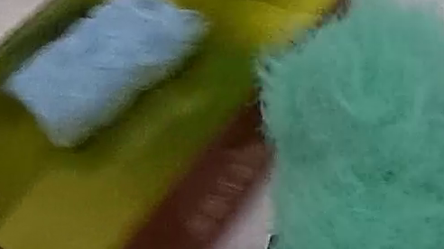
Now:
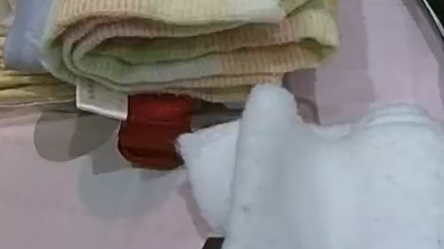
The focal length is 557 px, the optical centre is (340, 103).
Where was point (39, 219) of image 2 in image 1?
out of view
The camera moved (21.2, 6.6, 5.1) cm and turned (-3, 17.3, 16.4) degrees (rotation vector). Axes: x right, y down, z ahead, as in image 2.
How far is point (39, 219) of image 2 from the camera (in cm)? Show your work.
In image 1: out of view, so can't triangulate
Depth by eye ≈ 13.6 cm
